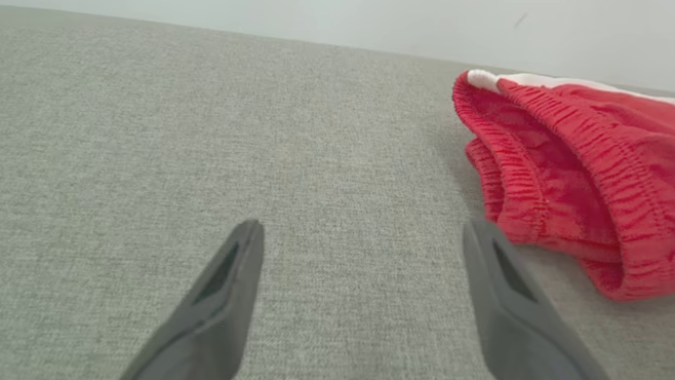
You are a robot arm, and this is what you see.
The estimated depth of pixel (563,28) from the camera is 584 millimetres.
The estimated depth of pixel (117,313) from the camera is 169 millimetres.
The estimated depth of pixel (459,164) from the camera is 264 millimetres.
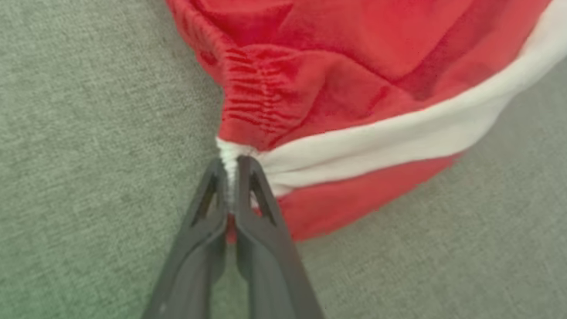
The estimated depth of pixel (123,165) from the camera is 101 millimetres.
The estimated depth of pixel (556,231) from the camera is 161 millimetres.
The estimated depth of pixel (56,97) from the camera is 101 millimetres.
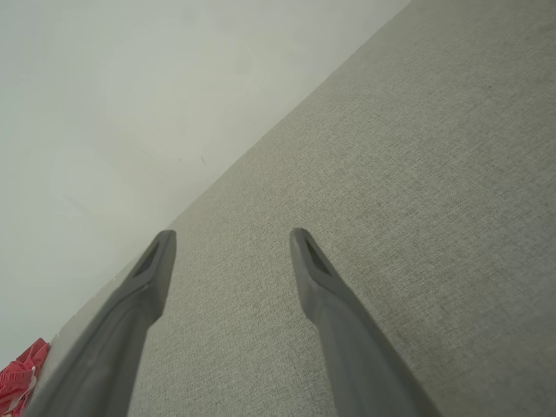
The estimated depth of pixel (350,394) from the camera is 61 millimetres.
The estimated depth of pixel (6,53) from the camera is 442 millimetres.
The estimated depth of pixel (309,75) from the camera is 566 millimetres.
